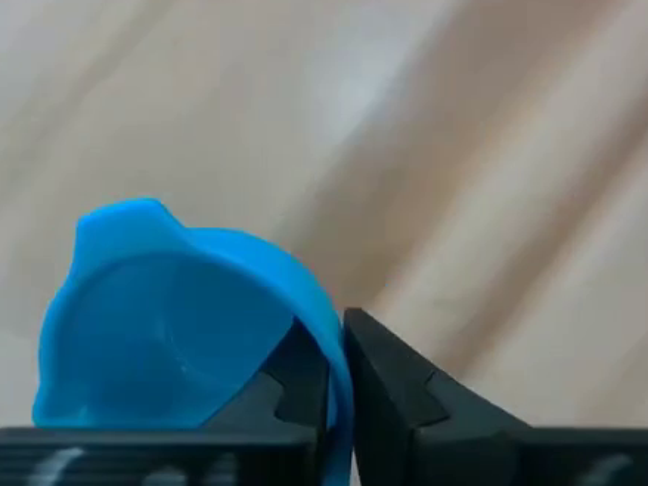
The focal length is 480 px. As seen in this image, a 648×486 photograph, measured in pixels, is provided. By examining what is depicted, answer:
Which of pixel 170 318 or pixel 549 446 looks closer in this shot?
pixel 549 446

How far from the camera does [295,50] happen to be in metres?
0.14

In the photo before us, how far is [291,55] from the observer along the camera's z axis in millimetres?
142

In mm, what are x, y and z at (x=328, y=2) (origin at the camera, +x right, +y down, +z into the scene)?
(1, -72, 144)

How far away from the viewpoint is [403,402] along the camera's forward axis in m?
0.07

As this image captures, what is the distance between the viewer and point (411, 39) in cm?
15.1

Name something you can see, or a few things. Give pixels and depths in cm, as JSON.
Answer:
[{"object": "light blue cup", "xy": [173, 334], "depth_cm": 11.4}]

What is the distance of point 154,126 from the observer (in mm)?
134

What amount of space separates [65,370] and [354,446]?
0.216 ft

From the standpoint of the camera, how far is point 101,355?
10.7 centimetres

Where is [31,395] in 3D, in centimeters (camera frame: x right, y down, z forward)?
(-8.4, 4.4, 13.1)

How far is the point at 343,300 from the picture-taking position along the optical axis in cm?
15.2

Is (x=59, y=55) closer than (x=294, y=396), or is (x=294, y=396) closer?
(x=294, y=396)

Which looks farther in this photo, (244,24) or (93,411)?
(244,24)

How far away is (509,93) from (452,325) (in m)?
0.08

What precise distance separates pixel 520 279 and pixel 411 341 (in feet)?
0.14

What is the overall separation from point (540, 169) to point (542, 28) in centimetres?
4.6

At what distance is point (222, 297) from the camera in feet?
0.37
